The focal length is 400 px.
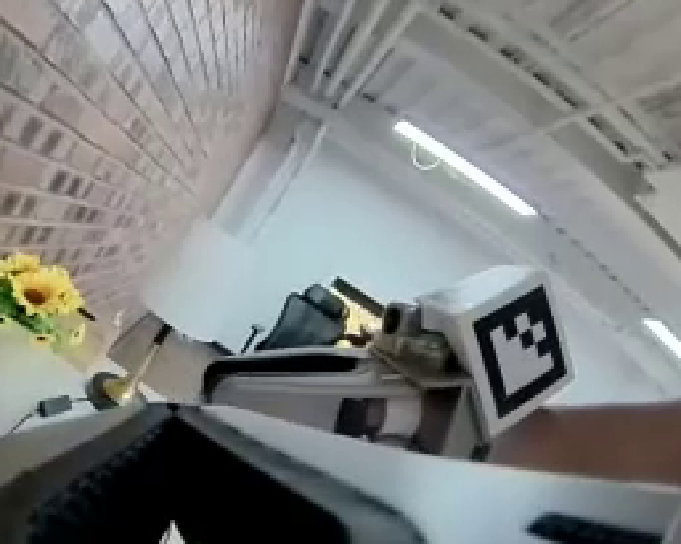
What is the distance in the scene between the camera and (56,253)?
29.21 inches

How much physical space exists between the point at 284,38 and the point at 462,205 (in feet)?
7.429

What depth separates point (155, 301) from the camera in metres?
0.584

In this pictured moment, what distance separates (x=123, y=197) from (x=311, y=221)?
113.86 inches

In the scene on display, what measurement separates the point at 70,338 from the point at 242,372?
426mm

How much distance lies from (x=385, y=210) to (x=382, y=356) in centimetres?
386.9

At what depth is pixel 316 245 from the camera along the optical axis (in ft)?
12.648

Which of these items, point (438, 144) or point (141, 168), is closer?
point (141, 168)

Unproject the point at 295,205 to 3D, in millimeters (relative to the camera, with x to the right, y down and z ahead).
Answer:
(-401, -617, 3778)

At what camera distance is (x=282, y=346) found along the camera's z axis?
291.4 cm

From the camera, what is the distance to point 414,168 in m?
3.552

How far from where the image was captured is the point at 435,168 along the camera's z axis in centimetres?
359.5

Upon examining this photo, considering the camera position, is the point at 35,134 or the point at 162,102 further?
the point at 162,102

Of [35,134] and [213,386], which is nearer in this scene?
[213,386]

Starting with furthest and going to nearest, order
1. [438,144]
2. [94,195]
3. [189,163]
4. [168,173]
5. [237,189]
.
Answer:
1. [237,189]
2. [438,144]
3. [189,163]
4. [168,173]
5. [94,195]

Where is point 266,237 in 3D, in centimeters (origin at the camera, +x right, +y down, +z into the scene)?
(-66.5, -31.4, 369.8)

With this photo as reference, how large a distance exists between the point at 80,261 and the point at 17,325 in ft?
1.755

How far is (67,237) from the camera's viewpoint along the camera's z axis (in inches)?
29.33

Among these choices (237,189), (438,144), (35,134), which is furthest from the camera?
(237,189)

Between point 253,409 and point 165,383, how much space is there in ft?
9.333

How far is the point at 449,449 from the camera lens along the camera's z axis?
20.4cm

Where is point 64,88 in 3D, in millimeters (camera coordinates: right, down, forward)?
(-375, -265, 436)

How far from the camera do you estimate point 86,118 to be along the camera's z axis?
0.541 m
